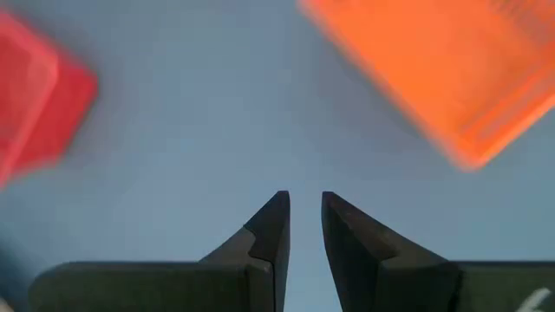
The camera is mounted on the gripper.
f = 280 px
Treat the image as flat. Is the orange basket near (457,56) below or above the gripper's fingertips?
In the image, the orange basket near (457,56) is above the gripper's fingertips.
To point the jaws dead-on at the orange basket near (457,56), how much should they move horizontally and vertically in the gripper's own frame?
In gripper coordinates, pointing the fingers straight at the orange basket near (457,56) calls for a shift of 12.5 cm right and 5.6 cm up.
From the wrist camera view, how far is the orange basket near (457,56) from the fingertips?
The fingertips are 18.8 cm from the orange basket near (457,56).
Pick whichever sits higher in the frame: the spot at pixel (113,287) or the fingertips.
The fingertips are higher in the frame.
